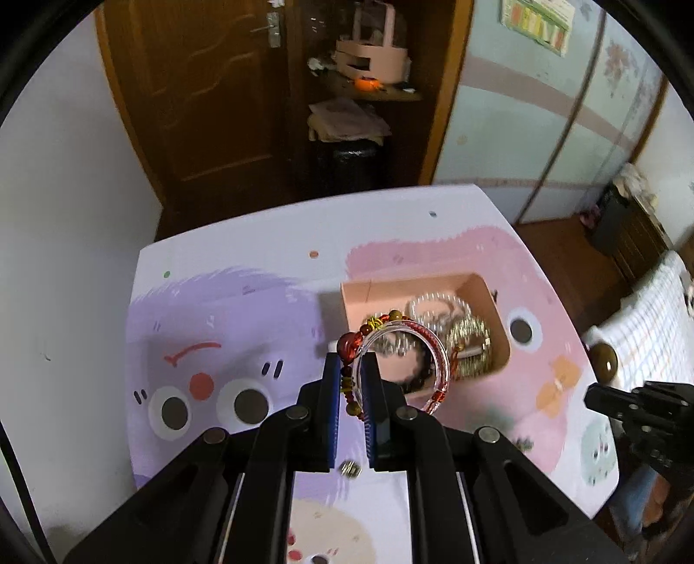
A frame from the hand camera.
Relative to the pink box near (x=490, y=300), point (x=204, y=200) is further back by 43.4 in.
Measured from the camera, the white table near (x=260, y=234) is 14.9 in away.
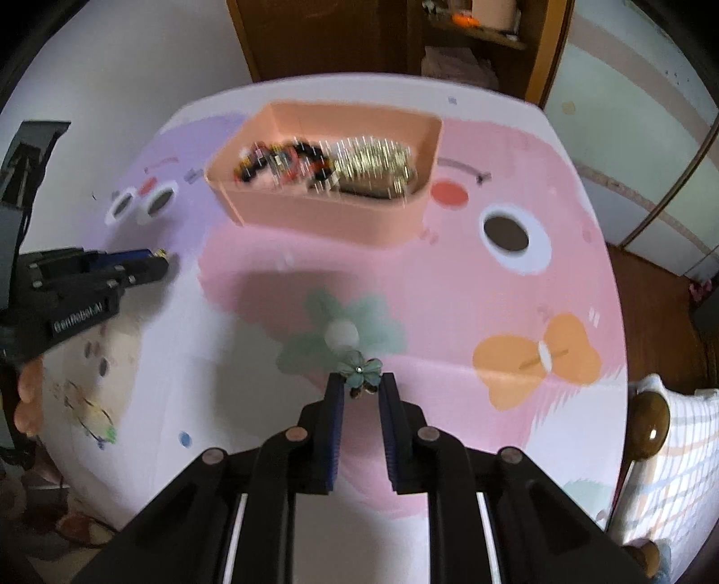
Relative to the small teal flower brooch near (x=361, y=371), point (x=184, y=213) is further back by 4.2 in.
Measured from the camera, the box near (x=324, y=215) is 6.7 in away.
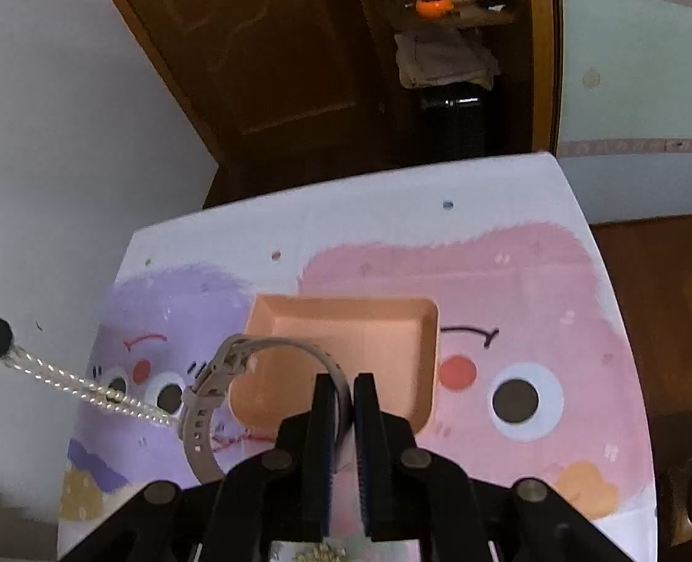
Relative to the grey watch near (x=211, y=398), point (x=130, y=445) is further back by 8.8 in.
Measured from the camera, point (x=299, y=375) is 13.9 in away.
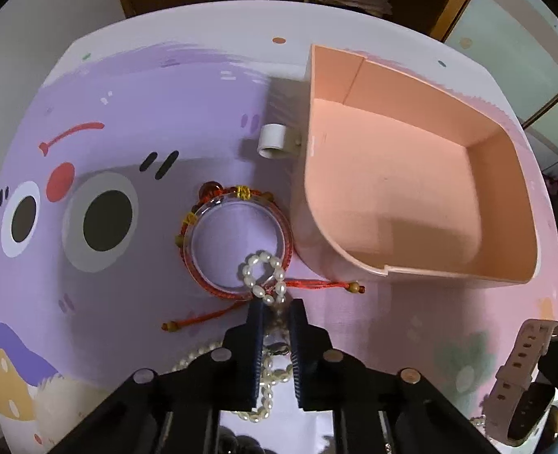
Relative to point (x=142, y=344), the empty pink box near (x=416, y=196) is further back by 1.5 in.
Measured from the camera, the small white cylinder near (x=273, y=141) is 4.7 in away.
